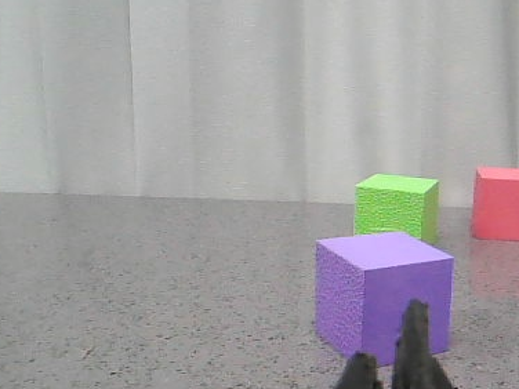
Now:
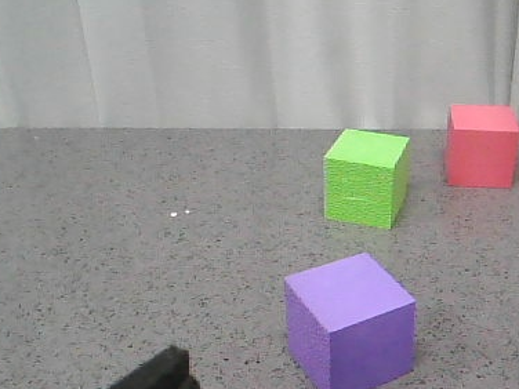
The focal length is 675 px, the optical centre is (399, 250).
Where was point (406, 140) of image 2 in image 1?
[435, 182]
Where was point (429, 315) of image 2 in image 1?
[464, 315]
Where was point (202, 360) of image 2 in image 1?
[223, 335]
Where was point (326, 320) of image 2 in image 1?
[361, 263]
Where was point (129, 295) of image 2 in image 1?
[151, 292]
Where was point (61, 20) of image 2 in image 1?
[115, 91]
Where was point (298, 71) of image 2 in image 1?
[331, 145]
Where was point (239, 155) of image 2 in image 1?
[269, 215]
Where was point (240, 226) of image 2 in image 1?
[268, 255]
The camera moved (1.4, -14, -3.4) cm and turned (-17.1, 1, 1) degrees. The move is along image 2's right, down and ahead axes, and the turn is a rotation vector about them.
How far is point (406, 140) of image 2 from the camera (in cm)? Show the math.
Same point in image 1: (435, 182)
Lens distortion: small
Corrected for the turn = (435, 182) rotated by (17.1, -1, -1) degrees = (422, -35)
Disparity in y = -35 - 140 = -175 px
Pixels from centre = -35 - 250 = -285 px
Depth = (focal length × move down - pixels from centre × move ahead) / disparity = (675 × (-14) - (-285) × (-3.4)) / (-175) = (-9450 - 969) / (-175) = -10419 / (-175) = 59.5 cm
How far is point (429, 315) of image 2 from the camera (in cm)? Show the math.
Same point in image 1: (464, 315)
Lens distortion: small
Corrected for the turn = (464, 315) rotated by (17.1, -1, -1) degrees = (452, 110)
Disparity in y = 110 - 315 = -205 px
Pixels from centre = 110 - 250 = -140 px
Depth = (focal length × move down - pixels from centre × move ahead) / disparity = (675 × (-14) - (-140) × (-3.4)) / (-205) = (-9450 - 476) / (-205) = -9926 / (-205) = 48.4 cm
